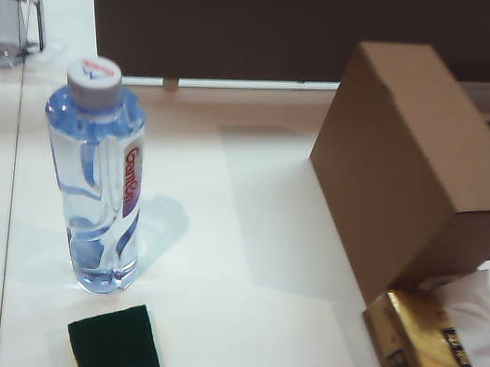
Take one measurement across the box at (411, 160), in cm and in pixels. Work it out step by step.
Actual size ~ 25.9 cm
Edge pixels: (366, 42), (455, 274)
Apparent size = sqrt((455 - 366)**2 + (274 - 42)**2) = 248 px
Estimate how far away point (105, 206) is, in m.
0.317
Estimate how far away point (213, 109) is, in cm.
62.9
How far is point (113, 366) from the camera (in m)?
0.361
